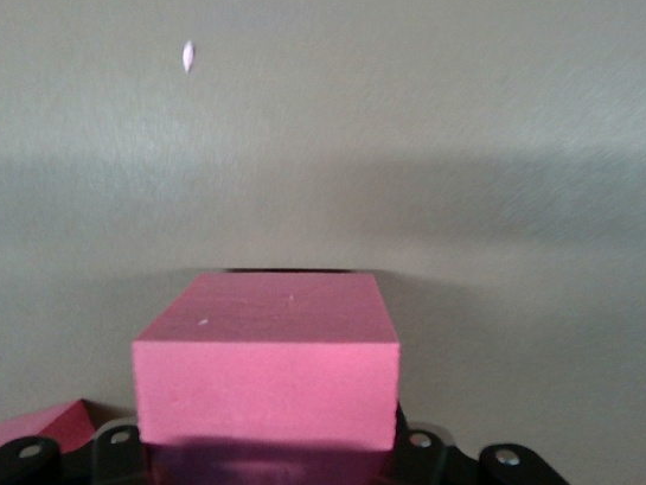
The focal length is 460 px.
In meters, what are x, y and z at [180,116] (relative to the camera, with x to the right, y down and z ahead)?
(-0.052, -0.046, 0.165)

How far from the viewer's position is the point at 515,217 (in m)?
0.164

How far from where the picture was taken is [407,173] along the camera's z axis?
0.536ft

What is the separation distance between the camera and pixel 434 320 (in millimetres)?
171

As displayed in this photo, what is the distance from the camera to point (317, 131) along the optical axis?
0.534 feet

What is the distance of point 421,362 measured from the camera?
174 millimetres

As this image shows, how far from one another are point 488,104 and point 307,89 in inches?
2.48

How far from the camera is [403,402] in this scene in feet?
0.579

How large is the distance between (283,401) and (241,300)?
0.118 feet

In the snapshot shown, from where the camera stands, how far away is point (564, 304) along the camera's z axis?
0.549 feet

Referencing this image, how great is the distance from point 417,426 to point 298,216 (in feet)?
0.266

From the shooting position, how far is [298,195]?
16.7 cm

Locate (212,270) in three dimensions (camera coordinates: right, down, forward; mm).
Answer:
(-42, 11, 173)

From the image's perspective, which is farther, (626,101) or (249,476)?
(626,101)

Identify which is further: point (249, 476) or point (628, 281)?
point (628, 281)

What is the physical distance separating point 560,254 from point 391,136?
0.073 meters

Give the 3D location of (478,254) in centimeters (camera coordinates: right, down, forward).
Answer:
(5.6, 0.4, 16.6)

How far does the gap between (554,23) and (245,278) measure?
134mm

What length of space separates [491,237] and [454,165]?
2.9 cm

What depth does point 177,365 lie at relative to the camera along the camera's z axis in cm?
10.2

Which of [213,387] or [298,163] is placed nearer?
[213,387]
